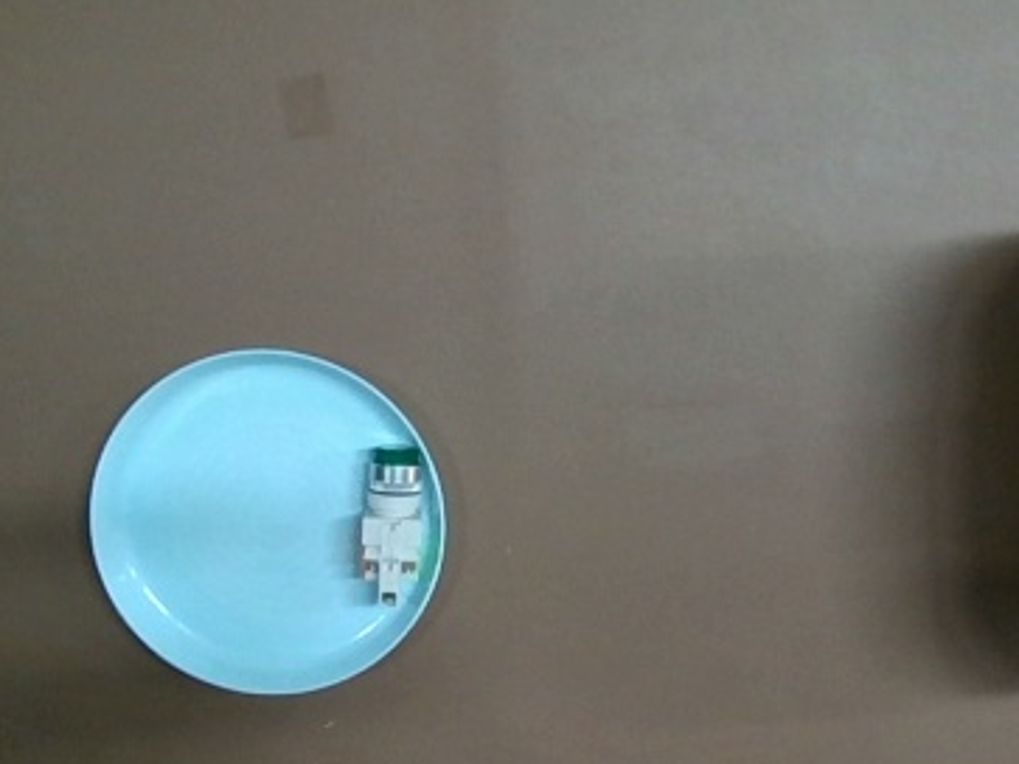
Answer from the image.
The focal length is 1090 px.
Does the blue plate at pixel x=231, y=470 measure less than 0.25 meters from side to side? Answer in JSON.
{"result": true}
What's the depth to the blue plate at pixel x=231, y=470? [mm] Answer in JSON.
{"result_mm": 580}
